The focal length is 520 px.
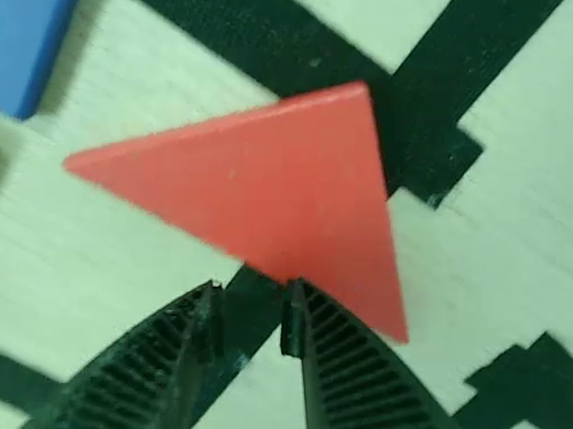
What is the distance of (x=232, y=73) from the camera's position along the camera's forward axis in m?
0.116

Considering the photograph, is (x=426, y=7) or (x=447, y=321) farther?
(x=447, y=321)

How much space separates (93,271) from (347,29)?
86 millimetres

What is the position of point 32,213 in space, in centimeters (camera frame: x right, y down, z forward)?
(-6.3, 0.0, 12.7)

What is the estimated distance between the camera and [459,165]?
0.127 meters

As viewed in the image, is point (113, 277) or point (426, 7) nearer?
point (426, 7)

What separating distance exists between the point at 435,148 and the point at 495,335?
5.8 centimetres

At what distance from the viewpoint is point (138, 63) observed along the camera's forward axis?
0.375 ft

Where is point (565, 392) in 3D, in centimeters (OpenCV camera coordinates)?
(8.1, 5.2, 15.6)

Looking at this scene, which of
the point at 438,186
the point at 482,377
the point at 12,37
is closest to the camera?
the point at 12,37

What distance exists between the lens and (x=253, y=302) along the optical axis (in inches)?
5.50

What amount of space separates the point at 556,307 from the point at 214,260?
92 millimetres

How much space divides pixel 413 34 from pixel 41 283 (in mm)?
110

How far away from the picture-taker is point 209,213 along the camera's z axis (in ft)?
0.408

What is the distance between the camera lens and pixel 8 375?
0.146m

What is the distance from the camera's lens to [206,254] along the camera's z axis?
13.3 centimetres

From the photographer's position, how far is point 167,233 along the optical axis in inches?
5.14
